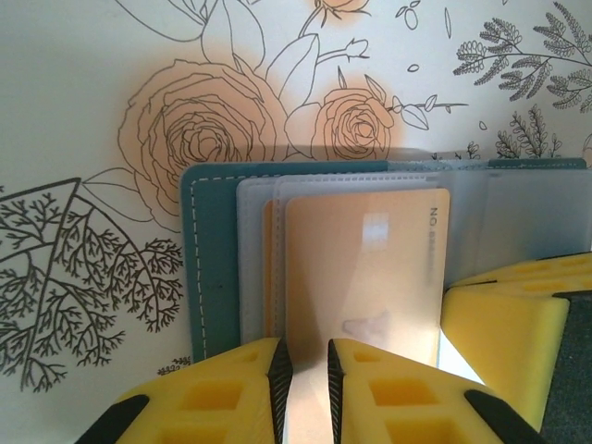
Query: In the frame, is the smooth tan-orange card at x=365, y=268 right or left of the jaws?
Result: right
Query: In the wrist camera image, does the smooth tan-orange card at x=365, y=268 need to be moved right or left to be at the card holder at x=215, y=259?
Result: left
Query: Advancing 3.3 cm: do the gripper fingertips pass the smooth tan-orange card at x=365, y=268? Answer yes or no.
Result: yes
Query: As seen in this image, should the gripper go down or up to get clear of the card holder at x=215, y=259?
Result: down
